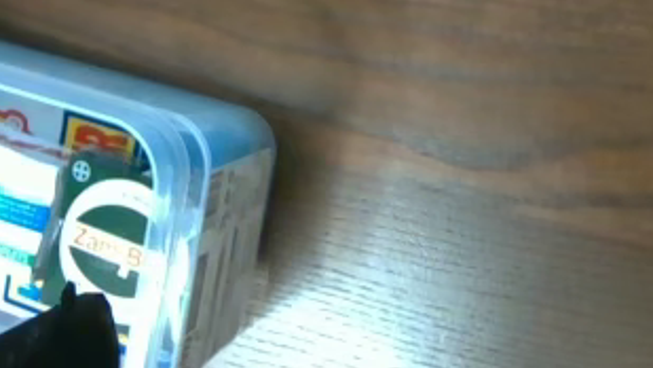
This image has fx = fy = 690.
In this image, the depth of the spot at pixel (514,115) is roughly twenty-eight centimetres.
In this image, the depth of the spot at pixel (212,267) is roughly twenty-seven centimetres.
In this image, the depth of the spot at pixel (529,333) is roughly twenty-nine centimetres.
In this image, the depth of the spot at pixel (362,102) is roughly thirty centimetres.
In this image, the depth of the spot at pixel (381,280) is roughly thirty-one centimetres.
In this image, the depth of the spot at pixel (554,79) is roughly twenty-seven centimetres.
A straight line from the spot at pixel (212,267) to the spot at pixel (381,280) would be eight centimetres long.
